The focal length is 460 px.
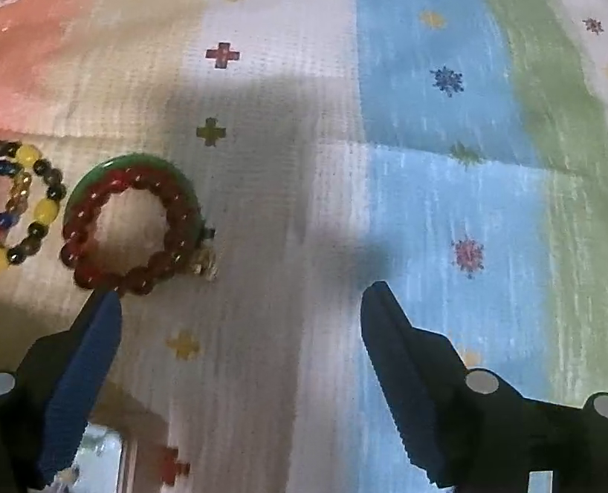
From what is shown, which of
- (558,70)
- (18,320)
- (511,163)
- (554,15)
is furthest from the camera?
(554,15)

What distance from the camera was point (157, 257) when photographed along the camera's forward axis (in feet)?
0.66

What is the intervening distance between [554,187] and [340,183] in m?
0.14

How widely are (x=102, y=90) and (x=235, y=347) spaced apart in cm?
16.6

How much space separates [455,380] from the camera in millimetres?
83

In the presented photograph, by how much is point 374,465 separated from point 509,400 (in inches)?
5.39

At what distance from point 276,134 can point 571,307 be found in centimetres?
19.8

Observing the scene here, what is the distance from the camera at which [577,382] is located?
220 mm

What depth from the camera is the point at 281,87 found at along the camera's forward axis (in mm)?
253

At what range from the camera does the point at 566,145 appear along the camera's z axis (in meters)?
0.27

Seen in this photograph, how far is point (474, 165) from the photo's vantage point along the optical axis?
0.25 metres

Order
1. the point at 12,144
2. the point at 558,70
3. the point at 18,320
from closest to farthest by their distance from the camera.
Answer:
the point at 18,320 < the point at 12,144 < the point at 558,70

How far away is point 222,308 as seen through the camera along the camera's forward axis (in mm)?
211

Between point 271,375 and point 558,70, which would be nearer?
point 271,375

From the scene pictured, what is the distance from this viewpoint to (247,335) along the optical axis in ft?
0.68

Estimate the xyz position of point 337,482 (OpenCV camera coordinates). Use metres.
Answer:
(0.018, 0.108, 0.188)

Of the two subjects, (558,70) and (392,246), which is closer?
(392,246)

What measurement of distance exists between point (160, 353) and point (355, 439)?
9.8 cm

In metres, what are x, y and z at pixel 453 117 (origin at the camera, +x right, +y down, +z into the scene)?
(0.092, -0.075, 0.259)

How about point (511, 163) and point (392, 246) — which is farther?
point (511, 163)

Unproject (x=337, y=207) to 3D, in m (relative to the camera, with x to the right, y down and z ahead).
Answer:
(0.017, -0.019, 0.230)

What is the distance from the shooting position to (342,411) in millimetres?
200

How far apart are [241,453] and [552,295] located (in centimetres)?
18.4
